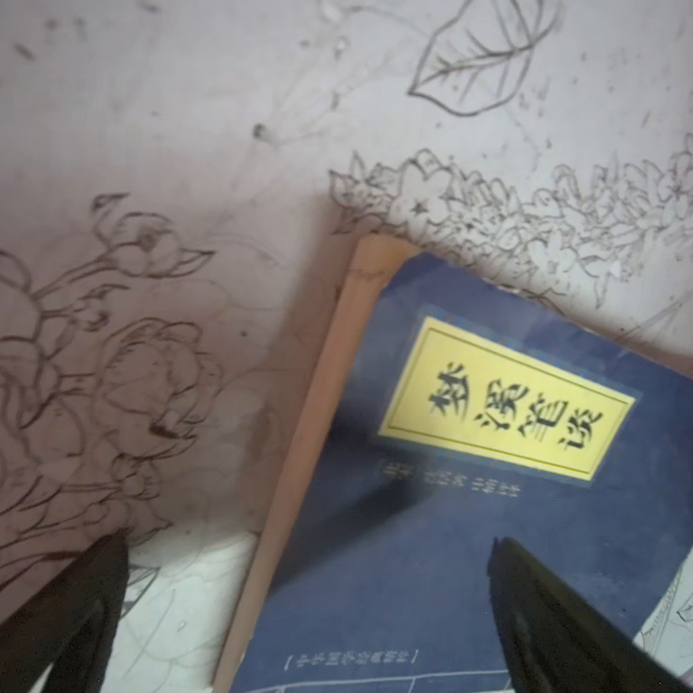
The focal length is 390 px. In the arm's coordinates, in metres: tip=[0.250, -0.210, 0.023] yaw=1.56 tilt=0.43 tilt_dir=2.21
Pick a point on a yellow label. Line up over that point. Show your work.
Yellow label: pixel (479, 400)
Spot straight below the gripper: (296, 551)
Offset right in the image ≈ 0.053 m
Offset up in the image ≈ 0.032 m
Image right, in the arm's axes = (cos(yaw), sin(yaw)) = (cos(1.56), sin(1.56)) = (0.011, 1.000)
Image up, in the arm's axes = (-sin(yaw), cos(yaw)) = (-1.000, 0.011)
Move = offset right × image right + offset up × image up = 0.053 × (0.011, 1.000) + 0.032 × (-1.000, 0.011) = (-0.031, 0.053) m
New position = tip + move = (0.250, -0.210) + (-0.031, 0.053) = (0.219, -0.157) m
Length of the move = √((-0.031)² + 0.053²) = 0.061 m
Lined up before the move (within 0.02 m)? 0.061 ≥ 0.02, so no
